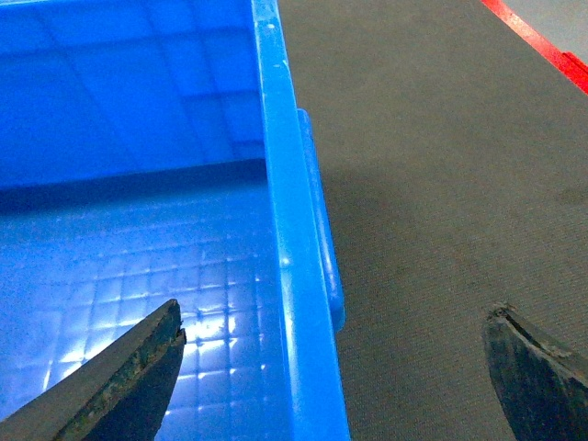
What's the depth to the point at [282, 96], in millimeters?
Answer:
Approx. 167 mm.
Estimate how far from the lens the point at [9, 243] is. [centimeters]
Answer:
Approx. 32.5 cm.
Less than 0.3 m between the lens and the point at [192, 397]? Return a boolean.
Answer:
True
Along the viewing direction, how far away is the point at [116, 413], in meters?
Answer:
Approx. 0.072 m.
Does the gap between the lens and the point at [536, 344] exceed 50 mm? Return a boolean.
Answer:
True
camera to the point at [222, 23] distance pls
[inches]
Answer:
Approx. 9.6 in.
